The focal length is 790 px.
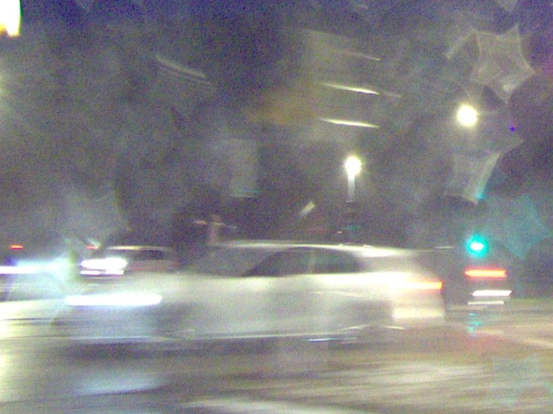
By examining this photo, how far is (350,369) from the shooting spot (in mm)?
7989

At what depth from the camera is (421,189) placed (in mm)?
41172

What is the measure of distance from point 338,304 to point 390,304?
76 cm

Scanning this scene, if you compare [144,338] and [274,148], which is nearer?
[274,148]

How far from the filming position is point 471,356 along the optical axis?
8.69 m

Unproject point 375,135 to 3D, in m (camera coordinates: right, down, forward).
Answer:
(0.96, -0.67, 7.62)

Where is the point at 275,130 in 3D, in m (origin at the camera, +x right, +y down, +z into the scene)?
(0.00, -0.76, 8.33)

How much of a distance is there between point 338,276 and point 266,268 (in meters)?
1.03

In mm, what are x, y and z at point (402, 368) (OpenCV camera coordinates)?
(1280, 1600, 7967)

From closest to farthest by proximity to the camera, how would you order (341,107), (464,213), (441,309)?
(341,107) → (441,309) → (464,213)

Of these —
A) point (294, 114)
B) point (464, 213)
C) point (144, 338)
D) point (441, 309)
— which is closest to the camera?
point (294, 114)

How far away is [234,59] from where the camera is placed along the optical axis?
845 cm

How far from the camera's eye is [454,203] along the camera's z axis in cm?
4084

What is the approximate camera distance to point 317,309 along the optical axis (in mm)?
10614

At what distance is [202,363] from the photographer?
30.0 ft

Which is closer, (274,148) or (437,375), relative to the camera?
(437,375)

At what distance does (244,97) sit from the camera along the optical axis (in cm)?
840

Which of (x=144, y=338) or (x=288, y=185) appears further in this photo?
(x=144, y=338)

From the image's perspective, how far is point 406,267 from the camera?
1122 cm

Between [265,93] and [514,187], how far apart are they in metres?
34.0

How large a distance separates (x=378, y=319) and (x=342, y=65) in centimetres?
442

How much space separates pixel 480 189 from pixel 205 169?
34.0 metres

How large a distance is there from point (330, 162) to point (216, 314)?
10.7 ft
